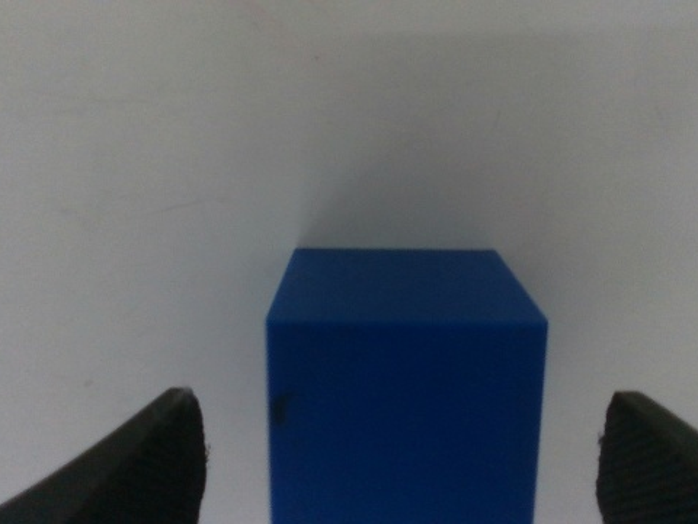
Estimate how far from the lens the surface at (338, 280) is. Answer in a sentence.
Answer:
From the lens, the surface at (338, 280) is about 14.0 centimeters away.
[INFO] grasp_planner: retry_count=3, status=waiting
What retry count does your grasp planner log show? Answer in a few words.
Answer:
3 retries
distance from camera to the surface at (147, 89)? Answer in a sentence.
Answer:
The estimated depth of the surface at (147, 89) from the camera is 15.8 centimeters.
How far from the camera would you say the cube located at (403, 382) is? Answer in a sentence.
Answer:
The camera is separated from the cube located at (403, 382) by 11.7 centimeters.
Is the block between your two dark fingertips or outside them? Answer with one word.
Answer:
Between
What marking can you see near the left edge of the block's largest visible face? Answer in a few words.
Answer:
A small dark smudge
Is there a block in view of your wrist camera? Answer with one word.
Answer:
Yes
